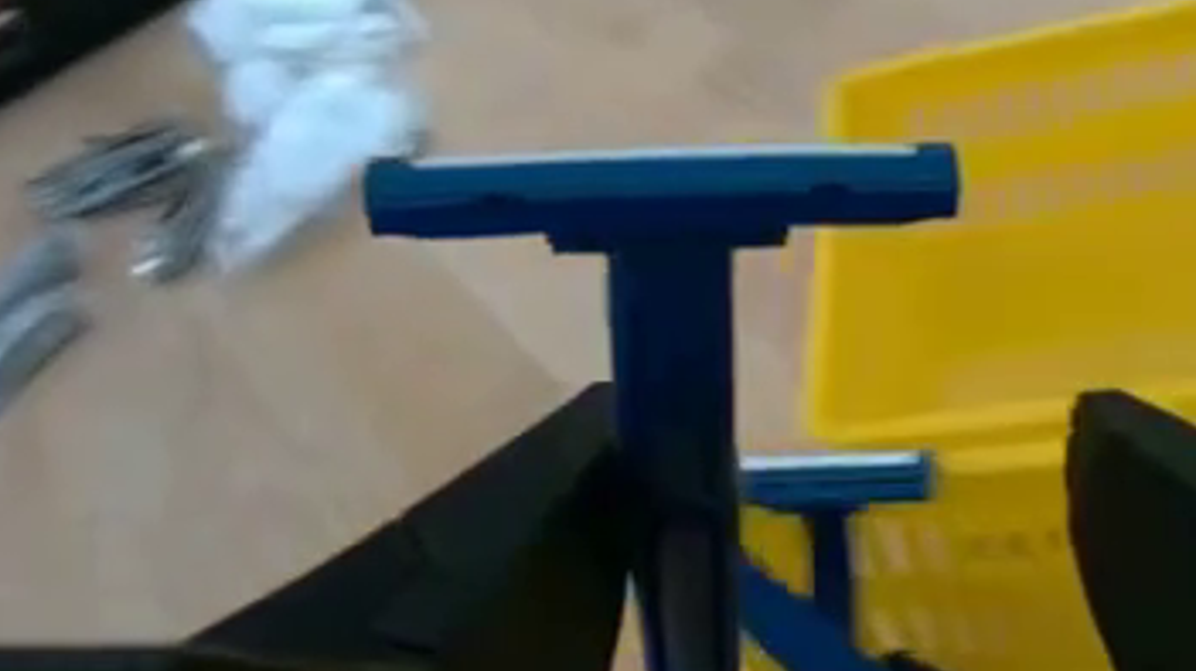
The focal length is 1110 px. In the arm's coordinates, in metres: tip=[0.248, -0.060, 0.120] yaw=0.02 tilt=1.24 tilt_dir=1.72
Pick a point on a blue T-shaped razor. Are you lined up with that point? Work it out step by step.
Blue T-shaped razor: at (652, 209)
Where the gripper would land, going straight down: (845, 422)
Offset right in the picture ≈ -0.004 m
Offset up in the picture ≈ -0.009 m, after correcting for the viewing angle (in raw pixels, the point is above the landing spot)
Picture right, in the arm's axes = (cos(yaw), sin(yaw)) = (cos(0.02), sin(0.02)) = (1.000, 0.020)
Picture up, in the arm's axes = (-sin(yaw), cos(yaw)) = (-0.020, 1.000)
Move = offset right · picture right + offset up · picture up = -0.004 · (1.000, 0.020) + (-0.009) · (-0.020, 1.000) = (-0.004, -0.009) m
Target = tip + move = (0.248, -0.060) + (-0.004, -0.009) = (0.244, -0.069) m
Distance to move = √((-0.004)² + (-0.009)²) = 0.010 m
Lined up (within 0.02 m)? 0.010 < 0.02, so yes
